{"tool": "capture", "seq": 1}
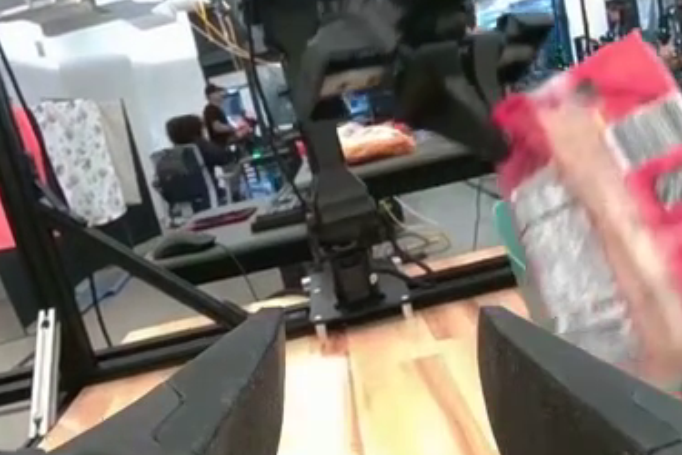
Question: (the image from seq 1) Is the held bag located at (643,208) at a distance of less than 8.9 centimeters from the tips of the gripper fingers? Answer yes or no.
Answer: No.

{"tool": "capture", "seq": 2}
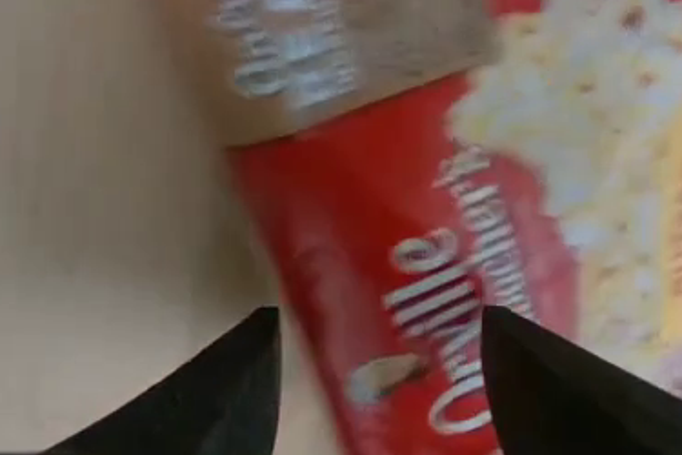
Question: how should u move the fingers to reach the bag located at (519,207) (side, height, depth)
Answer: Right 2.6 centimeters, up 1.9 centimeters and forward 1.3 centimeters.

